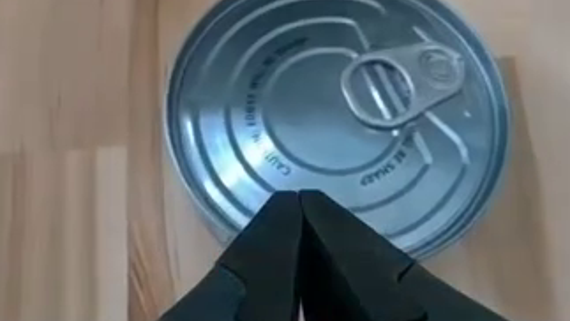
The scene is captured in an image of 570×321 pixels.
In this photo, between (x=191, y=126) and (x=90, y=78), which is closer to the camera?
(x=191, y=126)

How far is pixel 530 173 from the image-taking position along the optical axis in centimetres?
17.5

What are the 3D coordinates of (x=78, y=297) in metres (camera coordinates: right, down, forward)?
(-0.057, 0.038, 0.157)

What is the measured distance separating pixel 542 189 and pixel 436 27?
0.200ft

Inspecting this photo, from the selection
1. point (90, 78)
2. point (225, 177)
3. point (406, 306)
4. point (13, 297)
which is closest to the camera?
point (406, 306)

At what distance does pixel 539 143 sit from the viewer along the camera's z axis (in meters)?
0.178

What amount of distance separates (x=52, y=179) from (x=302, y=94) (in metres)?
0.082

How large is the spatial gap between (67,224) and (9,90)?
5.1 centimetres

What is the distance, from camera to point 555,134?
0.589 feet

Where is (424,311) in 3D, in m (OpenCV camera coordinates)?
(0.015, 0.016, 0.064)

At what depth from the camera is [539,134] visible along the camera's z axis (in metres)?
0.179

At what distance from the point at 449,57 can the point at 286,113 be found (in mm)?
45

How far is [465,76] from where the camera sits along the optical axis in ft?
0.481

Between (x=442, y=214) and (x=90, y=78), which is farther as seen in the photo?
(x=90, y=78)

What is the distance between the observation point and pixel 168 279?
160 millimetres

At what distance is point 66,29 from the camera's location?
18.7cm

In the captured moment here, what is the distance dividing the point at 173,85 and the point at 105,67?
0.051 meters

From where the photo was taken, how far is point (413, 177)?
0.138 m

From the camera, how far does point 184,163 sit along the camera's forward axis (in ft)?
0.449

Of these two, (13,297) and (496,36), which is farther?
(496,36)

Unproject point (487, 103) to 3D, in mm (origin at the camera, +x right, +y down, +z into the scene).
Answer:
(51, -15, 147)

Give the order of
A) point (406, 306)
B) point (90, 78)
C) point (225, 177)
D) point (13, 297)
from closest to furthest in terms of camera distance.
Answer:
point (406, 306), point (225, 177), point (13, 297), point (90, 78)

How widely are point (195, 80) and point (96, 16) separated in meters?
0.068
